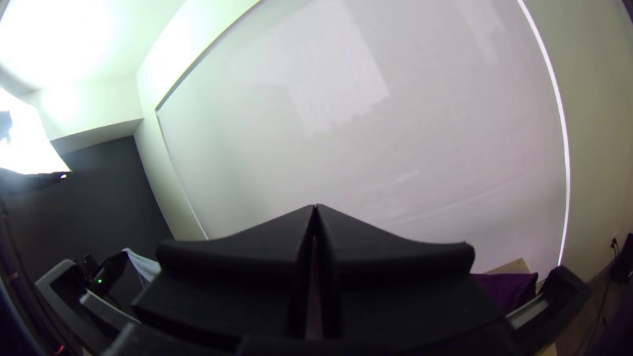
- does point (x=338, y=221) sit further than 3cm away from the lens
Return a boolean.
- True
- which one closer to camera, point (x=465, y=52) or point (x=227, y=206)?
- That would be point (x=465, y=52).
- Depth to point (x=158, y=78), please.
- 110.8cm, roughly.
